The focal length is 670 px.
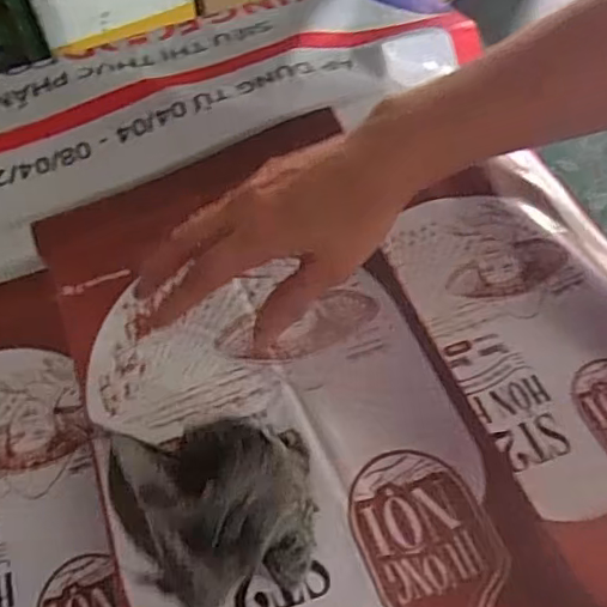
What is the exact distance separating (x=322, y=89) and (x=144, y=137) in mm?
191

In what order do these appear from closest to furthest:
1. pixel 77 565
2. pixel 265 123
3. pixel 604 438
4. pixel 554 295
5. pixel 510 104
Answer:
pixel 510 104 < pixel 77 565 < pixel 604 438 < pixel 554 295 < pixel 265 123

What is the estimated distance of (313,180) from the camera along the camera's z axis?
32.2 centimetres

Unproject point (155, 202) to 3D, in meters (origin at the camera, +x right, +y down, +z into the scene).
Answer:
(-0.144, -0.098, 0.633)

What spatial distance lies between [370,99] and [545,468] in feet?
1.25

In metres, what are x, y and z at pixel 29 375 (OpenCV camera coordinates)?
(-0.227, 0.059, 0.543)

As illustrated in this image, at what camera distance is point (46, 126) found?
69.9 cm

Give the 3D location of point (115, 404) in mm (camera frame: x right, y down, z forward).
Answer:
(-151, 80, 532)

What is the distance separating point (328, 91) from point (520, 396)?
1.144 ft

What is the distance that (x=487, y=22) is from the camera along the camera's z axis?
1.99 meters

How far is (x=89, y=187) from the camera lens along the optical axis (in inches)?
25.60

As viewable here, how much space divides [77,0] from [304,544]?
1419 mm

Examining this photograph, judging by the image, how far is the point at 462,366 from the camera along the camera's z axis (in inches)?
21.53

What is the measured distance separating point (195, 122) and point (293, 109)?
0.332ft

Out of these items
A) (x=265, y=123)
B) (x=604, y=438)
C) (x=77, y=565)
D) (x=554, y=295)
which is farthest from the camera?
(x=265, y=123)

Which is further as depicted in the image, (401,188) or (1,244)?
(1,244)

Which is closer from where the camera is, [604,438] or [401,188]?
[401,188]

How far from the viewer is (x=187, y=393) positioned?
537mm

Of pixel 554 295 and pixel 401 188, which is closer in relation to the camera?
pixel 401 188

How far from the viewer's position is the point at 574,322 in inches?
22.14

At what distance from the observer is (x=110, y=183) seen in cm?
65.2

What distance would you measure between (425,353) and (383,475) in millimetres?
107

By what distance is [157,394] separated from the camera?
0.54m
